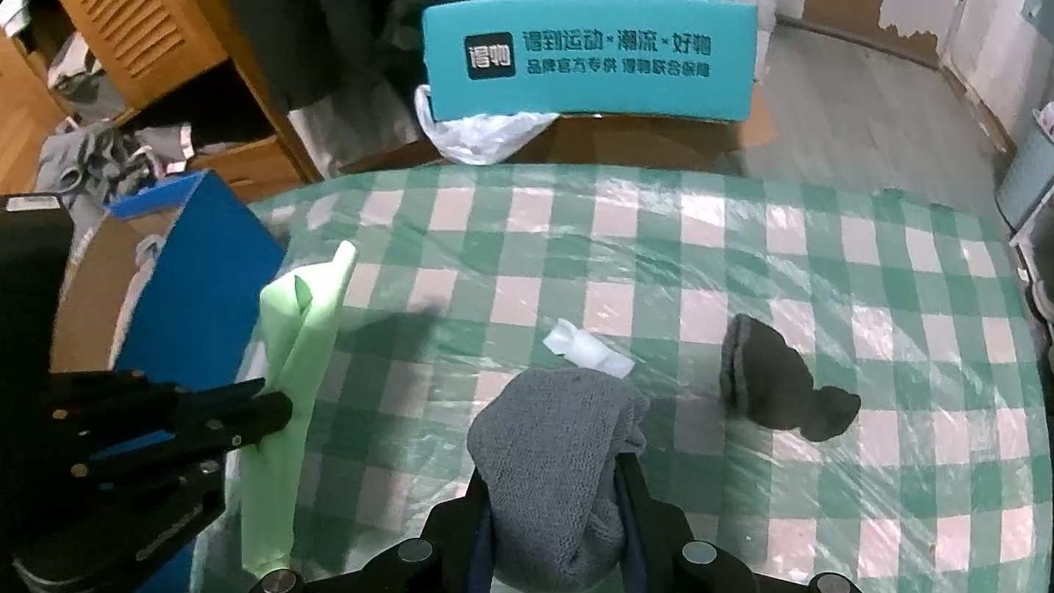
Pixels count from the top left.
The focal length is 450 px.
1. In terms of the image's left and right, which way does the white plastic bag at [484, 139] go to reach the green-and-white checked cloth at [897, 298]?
right
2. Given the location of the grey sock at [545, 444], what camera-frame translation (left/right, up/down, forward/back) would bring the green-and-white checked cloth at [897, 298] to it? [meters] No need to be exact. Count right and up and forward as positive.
[-0.24, -0.06, -0.15]
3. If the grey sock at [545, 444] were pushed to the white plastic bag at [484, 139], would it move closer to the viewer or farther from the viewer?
farther
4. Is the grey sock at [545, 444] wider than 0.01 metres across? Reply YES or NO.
YES
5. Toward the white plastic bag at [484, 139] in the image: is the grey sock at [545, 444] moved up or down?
up
